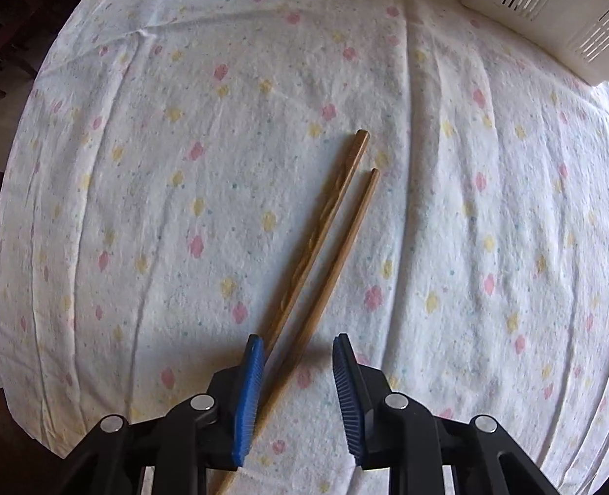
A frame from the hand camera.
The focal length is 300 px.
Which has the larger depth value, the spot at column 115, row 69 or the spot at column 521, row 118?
The spot at column 115, row 69
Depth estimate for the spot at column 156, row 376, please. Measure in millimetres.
137 mm
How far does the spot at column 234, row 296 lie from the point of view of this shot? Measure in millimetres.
137 mm
